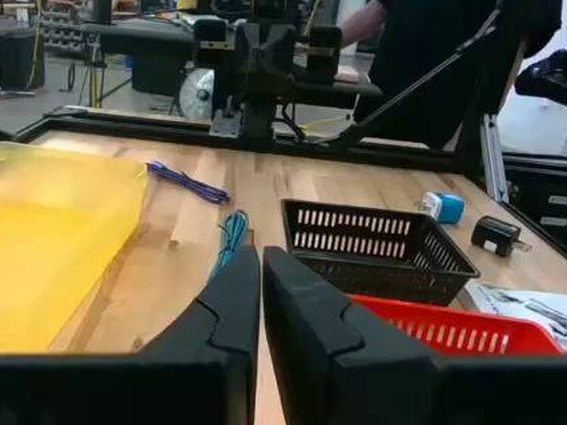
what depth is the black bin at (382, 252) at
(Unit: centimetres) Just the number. 46.9
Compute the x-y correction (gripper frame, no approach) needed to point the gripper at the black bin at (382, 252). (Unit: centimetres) 16.4 right, then 16.9 down
